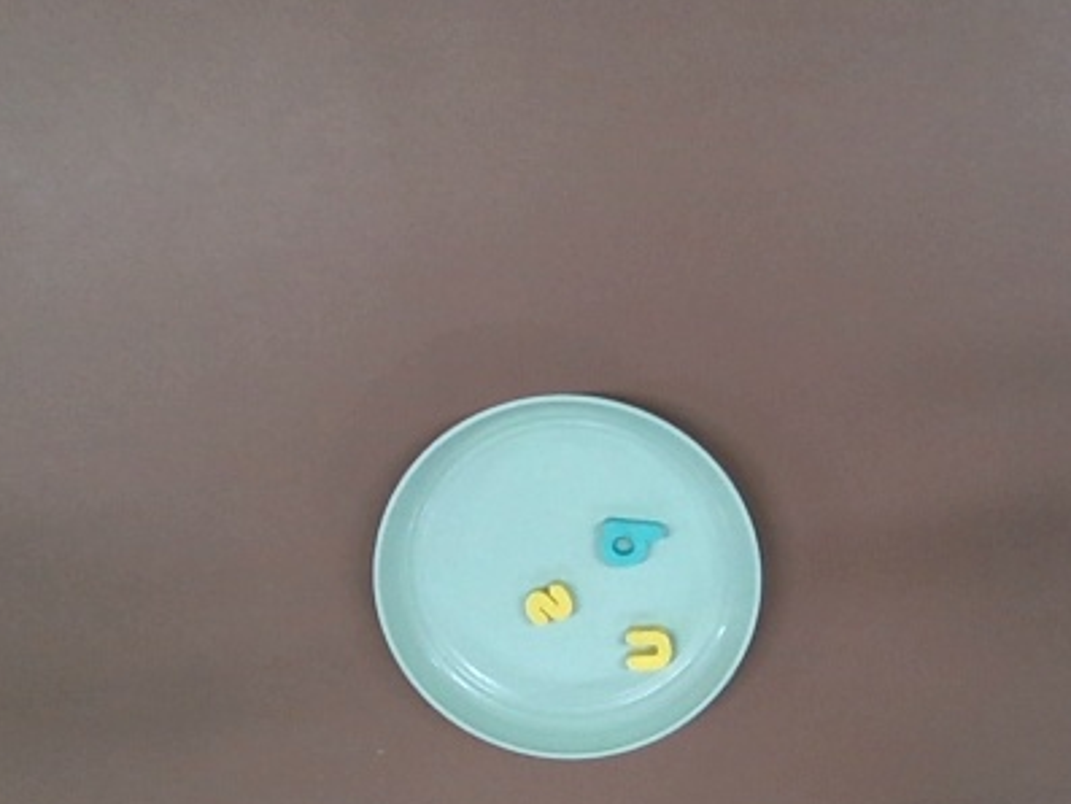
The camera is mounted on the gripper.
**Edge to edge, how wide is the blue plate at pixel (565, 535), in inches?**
Looks like 7.8 inches.

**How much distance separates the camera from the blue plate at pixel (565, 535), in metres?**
The camera is 0.550 metres from the blue plate at pixel (565, 535).

